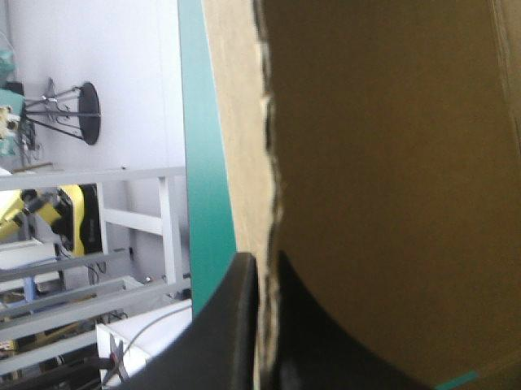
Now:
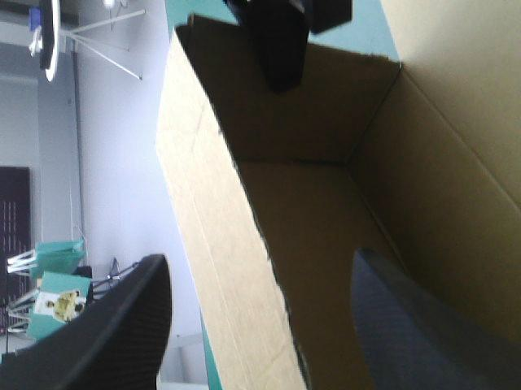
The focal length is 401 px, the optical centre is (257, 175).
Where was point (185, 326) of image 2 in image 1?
[130, 160]
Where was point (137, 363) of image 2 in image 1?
on the gripper
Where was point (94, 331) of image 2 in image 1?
on the gripper
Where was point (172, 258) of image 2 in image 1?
[119, 90]
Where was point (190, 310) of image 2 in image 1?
[137, 146]
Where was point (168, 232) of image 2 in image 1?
[115, 59]
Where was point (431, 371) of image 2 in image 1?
on the gripper
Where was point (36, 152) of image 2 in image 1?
out of view
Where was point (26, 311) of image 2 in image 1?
out of view
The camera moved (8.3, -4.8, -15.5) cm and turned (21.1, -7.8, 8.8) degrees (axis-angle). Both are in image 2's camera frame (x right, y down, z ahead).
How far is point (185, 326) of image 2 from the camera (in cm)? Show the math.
Match in image 1: (130, 160)
Lens distortion: small
With the camera's turn undone = (130, 160) rotated by (-21.1, 7.8, -8.8) degrees = (193, 327)
Parallax in x = 193 − 185 = 8 px, too small to triangulate
Depth ≈ 299.2 cm
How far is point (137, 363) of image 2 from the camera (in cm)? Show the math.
Match in image 1: it moves with the camera, so can't triangulate
Depth ≈ 9.3 cm
